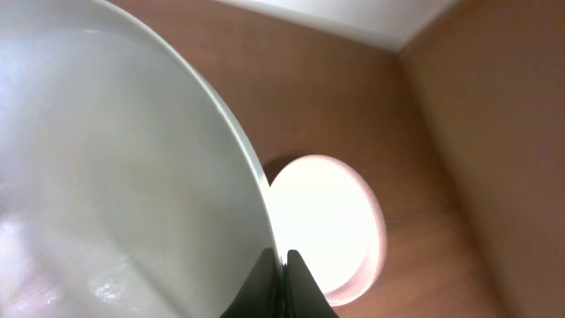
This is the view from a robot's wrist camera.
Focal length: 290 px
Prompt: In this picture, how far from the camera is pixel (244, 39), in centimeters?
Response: 46.7 cm

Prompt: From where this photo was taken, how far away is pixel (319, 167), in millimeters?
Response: 417 mm

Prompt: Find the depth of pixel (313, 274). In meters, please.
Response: 0.348 m

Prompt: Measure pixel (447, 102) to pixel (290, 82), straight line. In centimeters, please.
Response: 38.6 cm

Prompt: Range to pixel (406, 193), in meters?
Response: 0.498 m

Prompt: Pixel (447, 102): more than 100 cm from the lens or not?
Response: no

